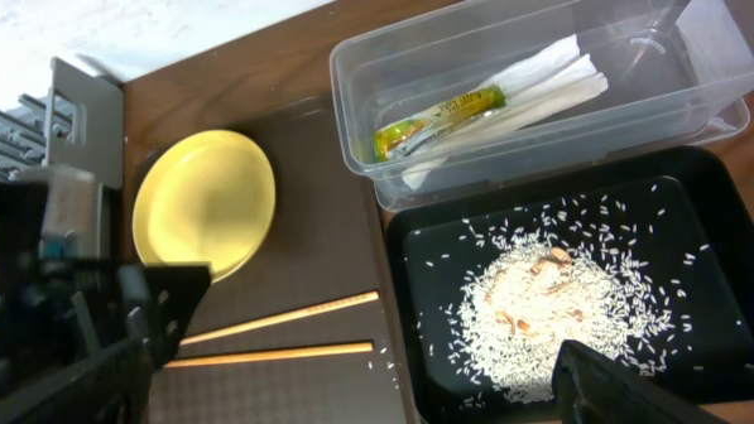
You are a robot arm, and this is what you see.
**Question:** How far is the thin wooden chopstick @ [368, 297] in front of your fingers, counting only the gripper's forward direction?
[A] 6.0 in
[B] 10.3 in
**Answer:** B

**Question:** how far is the hand from the black tray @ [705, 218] at the finger tips
[A] 15.1 in
[B] 4.0 in
[C] 29.3 in
[D] 7.8 in
**Answer:** A

**Question:** Is the thin wooden chopstick @ [368, 297] sitting left or right of the fingertips?
[A] right
[B] left
**Answer:** A

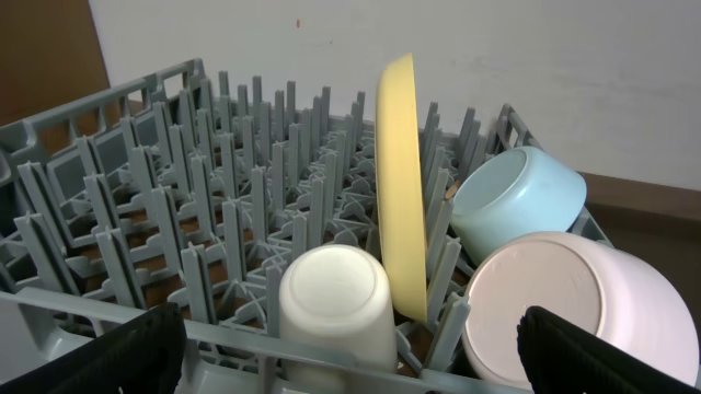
**Question:** How far is the cup @ [519, 198] in front of your fingers, counting only the gripper's forward direction?
[A] 6.8 in
[B] 9.8 in
**Answer:** A

**Question:** Is the cup @ [519, 198] sitting left or right of the fingertips?
[A] right
[B] left
**Answer:** A

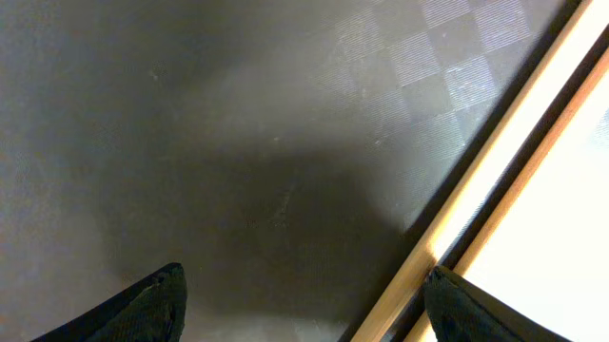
**Question:** How far is the thin wooden chopstick @ [586, 24] in front of your fingers, counting only the gripper's forward direction, in inches?
**Answer:** 0.8 in

**Question:** Is the thin wooden chopstick @ [586, 24] sitting left or right of the fingertips?
[A] right
[B] left
**Answer:** A

